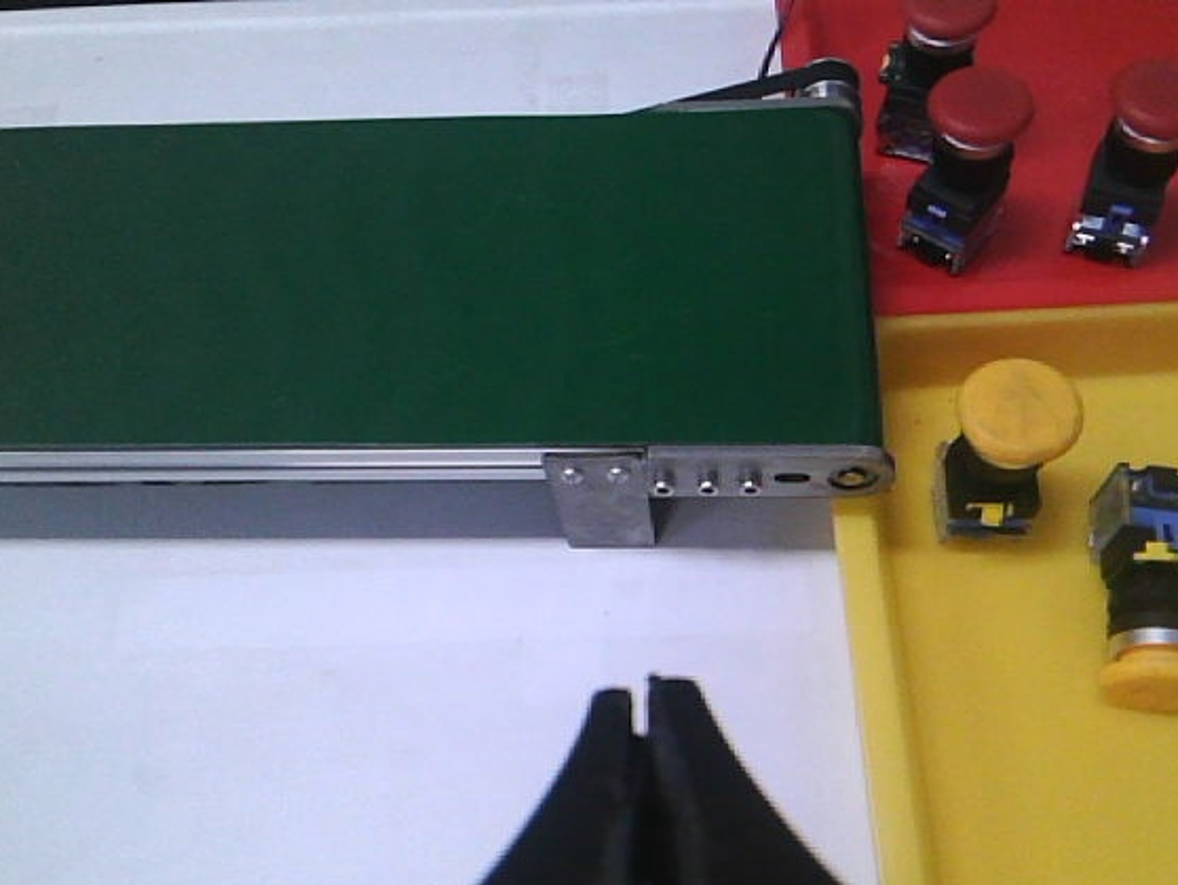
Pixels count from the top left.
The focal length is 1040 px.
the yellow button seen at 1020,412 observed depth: 32.5cm
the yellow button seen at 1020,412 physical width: 3.6cm
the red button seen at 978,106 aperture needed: 3.7cm
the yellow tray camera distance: 33.5cm
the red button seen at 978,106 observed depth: 38.5cm
